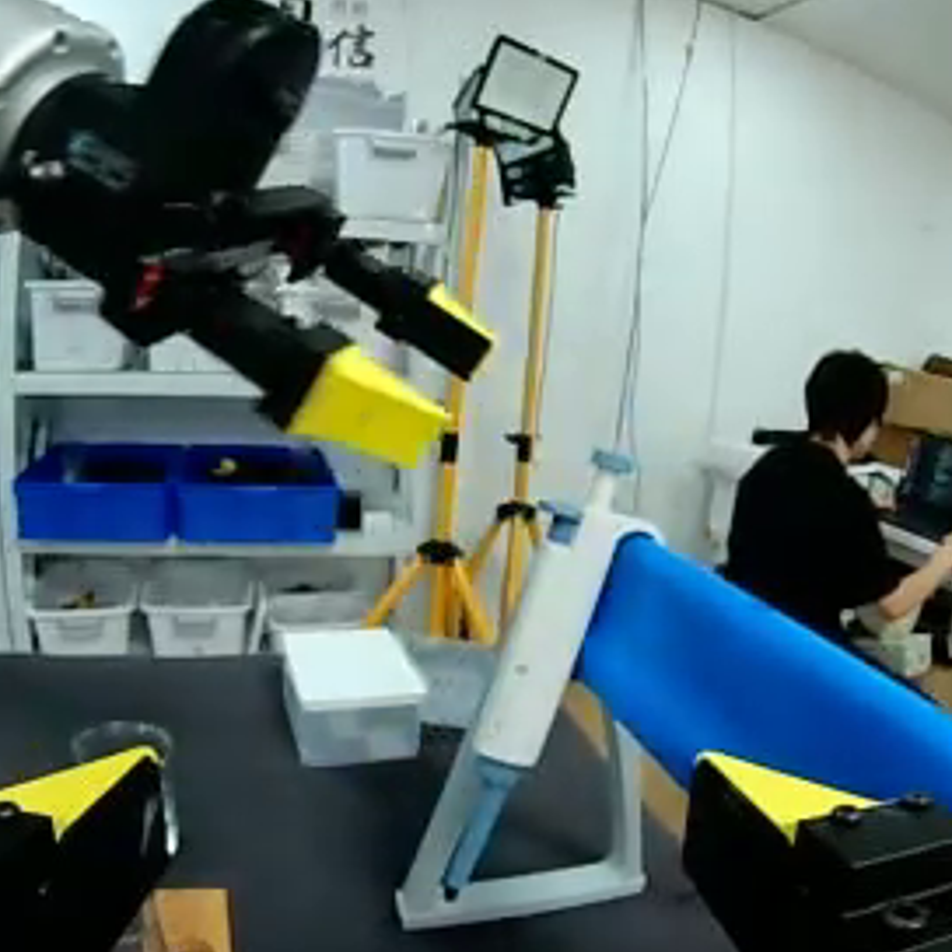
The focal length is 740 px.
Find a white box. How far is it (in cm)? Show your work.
Location: (351, 694)
Edge pixels: (285, 698), (425, 698)
Size in the image = 425 - 285 = 140 px
Physical size ≈ 11.2 cm
Depth = focal length × physical size / size in the image = 740 × 11.2 / 140 = 59.2 cm
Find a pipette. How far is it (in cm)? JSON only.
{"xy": [523, 684], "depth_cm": 31.0}
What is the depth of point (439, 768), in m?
0.582
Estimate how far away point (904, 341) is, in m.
2.975
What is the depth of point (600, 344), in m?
2.575
